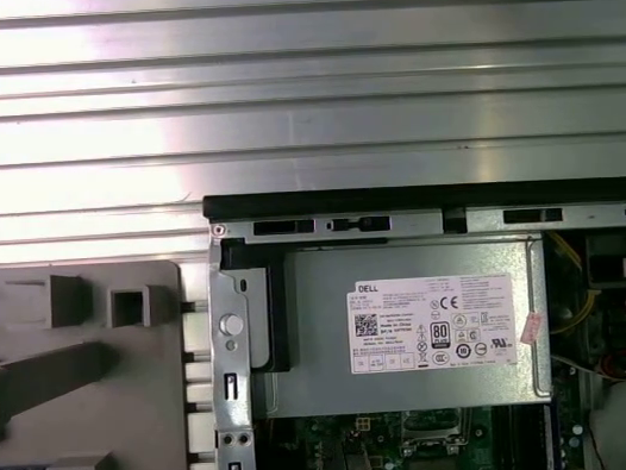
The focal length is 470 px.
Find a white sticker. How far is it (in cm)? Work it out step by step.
Pixel: (417, 324)
Edges: (348, 328), (514, 318)
Size in the image = √((514 - 348)² + (328 - 318)²) = 166 px
Real size ≈ 7.7 cm
Distance = focal length · real size / size in the image = 470 · 7.7 / 166 = 21.8 cm
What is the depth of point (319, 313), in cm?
21.7
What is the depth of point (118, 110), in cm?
38.2
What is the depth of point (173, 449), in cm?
36.7
